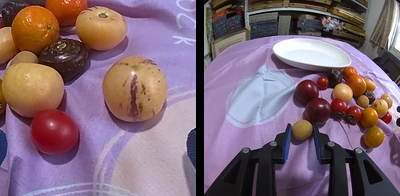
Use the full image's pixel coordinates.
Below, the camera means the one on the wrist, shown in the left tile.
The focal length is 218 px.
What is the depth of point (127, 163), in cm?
12.7
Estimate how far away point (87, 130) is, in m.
0.146
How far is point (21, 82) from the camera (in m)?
0.140
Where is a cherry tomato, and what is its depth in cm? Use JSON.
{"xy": [54, 131], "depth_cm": 12.9}
